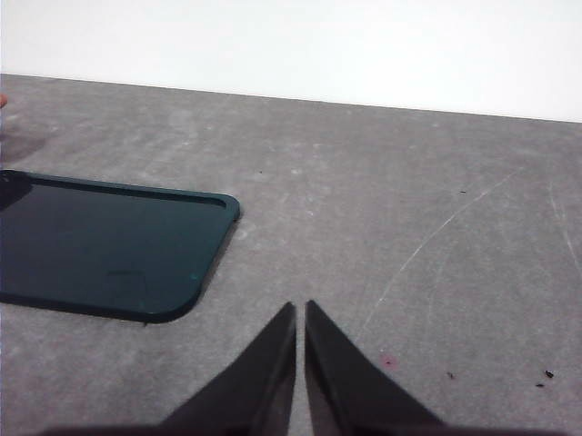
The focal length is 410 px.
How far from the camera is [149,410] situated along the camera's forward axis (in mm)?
220

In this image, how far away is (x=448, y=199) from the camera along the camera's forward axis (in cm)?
43.3

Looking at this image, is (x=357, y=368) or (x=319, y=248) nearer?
(x=357, y=368)

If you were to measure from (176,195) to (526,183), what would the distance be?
388mm

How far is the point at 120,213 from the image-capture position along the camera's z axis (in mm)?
374

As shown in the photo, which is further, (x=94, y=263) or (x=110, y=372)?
(x=94, y=263)

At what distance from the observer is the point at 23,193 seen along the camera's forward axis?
1.296ft

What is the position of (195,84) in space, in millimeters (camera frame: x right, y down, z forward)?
(-174, -226, 701)

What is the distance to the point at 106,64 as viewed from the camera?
70.2 centimetres

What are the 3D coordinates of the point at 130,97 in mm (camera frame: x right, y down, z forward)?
(-270, -192, 663)

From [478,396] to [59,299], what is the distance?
26.9 cm

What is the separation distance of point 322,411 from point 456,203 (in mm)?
376

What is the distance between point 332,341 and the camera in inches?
3.71

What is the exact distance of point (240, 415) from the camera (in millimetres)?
69

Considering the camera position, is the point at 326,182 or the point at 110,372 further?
the point at 326,182

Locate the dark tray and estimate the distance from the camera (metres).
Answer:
(100,244), 0.334 metres

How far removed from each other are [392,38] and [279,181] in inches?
13.25

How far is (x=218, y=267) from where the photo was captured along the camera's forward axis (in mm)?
321
